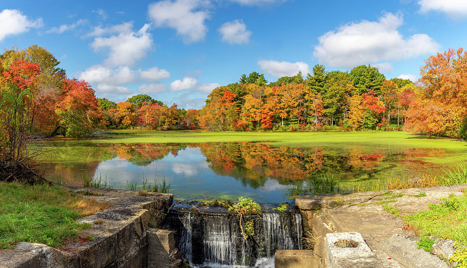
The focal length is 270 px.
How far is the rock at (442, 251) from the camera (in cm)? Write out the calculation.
Edge pixels: (449, 239), (449, 267)
Physical size ≈ 32.6 cm
Size in the image = 267 - 239 = 28 px
Depth = focal length · physical size / size in the image = 270 · 32.6 / 28 = 314.4 cm
